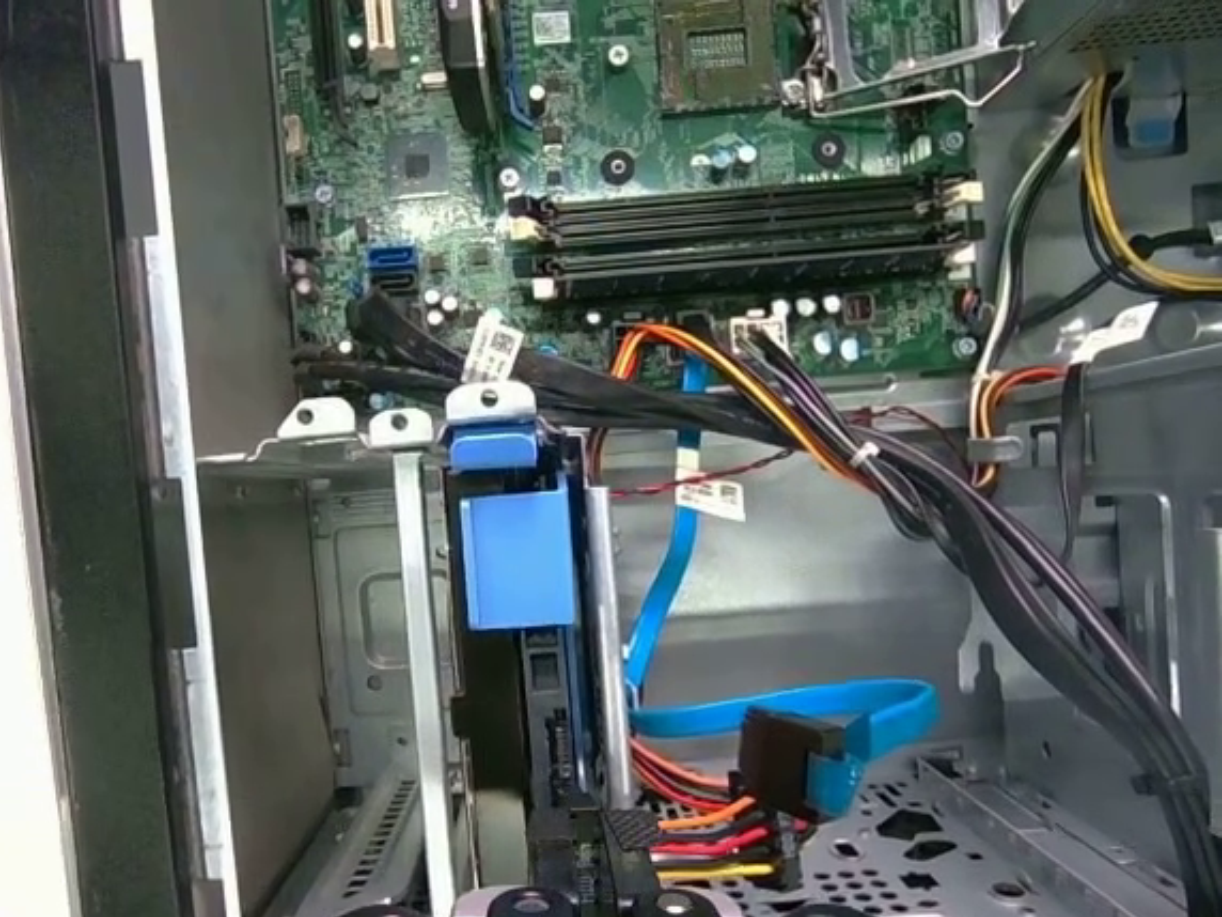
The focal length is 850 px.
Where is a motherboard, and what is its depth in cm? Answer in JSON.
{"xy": [577, 169], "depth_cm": 30.2}
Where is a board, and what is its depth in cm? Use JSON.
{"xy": [389, 169], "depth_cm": 30.2}
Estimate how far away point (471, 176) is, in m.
0.30
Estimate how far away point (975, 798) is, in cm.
29.6
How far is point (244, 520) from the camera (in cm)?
24.3
